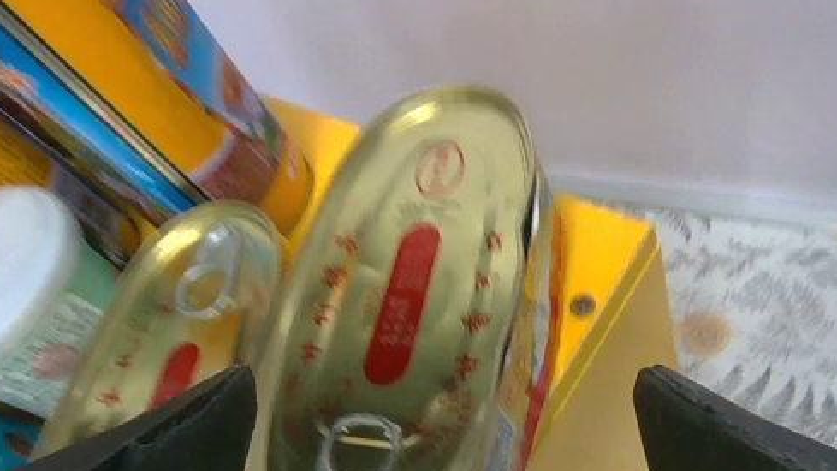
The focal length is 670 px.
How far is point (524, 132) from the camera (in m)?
0.190
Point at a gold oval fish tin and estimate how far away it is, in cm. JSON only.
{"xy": [401, 341], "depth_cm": 18.0}
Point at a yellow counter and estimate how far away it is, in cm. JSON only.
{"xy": [598, 305], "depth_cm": 20.8}
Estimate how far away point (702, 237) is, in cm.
59.2
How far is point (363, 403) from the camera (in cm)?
17.4
